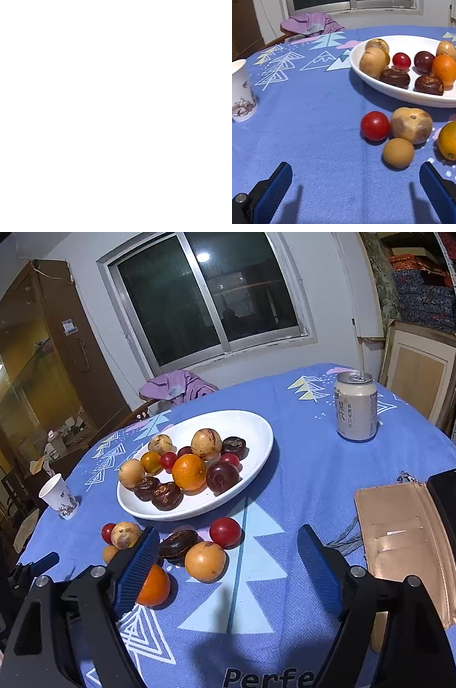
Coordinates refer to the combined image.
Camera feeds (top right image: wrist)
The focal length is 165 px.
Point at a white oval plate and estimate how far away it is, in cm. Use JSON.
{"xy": [422, 101], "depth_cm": 17.4}
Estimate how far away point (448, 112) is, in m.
0.197
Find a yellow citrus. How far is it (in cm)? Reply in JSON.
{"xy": [455, 140], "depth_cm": 12.9}
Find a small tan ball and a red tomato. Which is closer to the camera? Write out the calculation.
Small tan ball: pixel (398, 152), depth ≈ 13.8 cm
Red tomato: pixel (374, 125), depth ≈ 16.0 cm
Compare the depths: 13.8 < 16.0
Closer to the camera: small tan ball
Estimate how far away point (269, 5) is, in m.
0.947
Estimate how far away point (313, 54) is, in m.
0.378
